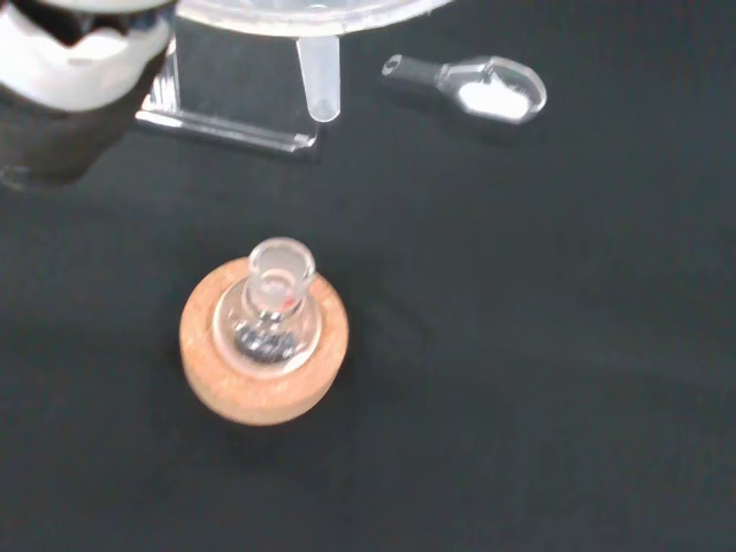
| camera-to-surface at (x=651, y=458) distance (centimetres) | 37.5 |
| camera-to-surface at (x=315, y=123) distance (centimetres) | 42.8 |
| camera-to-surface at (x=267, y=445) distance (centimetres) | 33.7 |
